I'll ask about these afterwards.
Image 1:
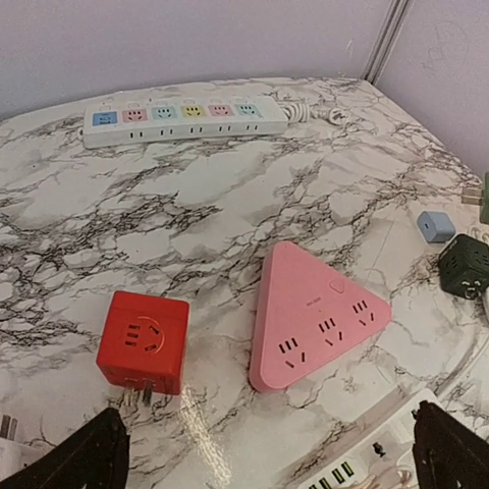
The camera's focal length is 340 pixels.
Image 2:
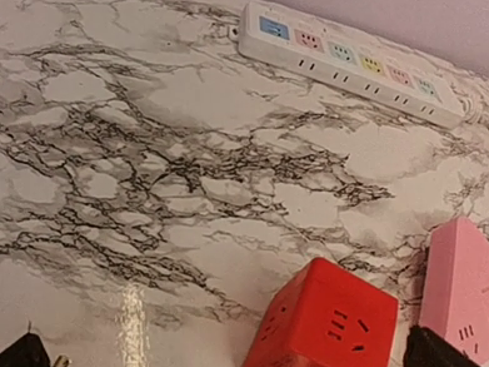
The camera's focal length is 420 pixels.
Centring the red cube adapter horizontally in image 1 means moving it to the right.
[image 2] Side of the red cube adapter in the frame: right.
